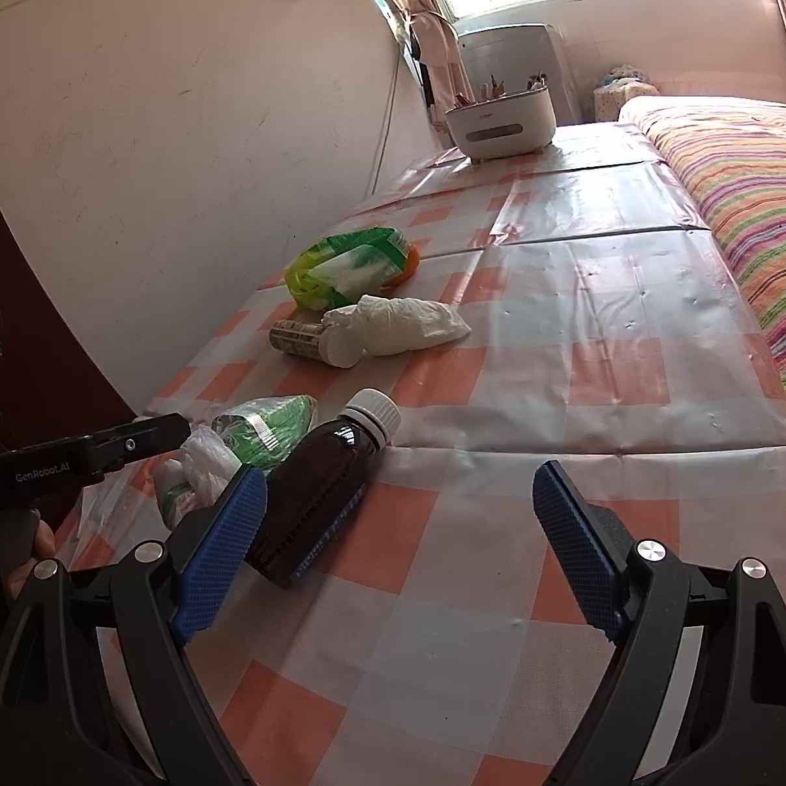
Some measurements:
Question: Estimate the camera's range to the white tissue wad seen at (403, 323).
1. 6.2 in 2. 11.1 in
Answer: 2. 11.1 in

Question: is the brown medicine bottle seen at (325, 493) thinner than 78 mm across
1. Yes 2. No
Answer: 1. Yes

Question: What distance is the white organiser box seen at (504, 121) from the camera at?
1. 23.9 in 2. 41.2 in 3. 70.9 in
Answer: 1. 23.9 in

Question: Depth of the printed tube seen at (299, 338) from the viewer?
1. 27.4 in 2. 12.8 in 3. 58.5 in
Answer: 2. 12.8 in

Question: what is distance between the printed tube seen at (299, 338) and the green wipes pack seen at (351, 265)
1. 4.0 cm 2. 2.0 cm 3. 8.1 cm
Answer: 3. 8.1 cm

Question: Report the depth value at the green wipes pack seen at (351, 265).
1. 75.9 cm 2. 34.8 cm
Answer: 2. 34.8 cm

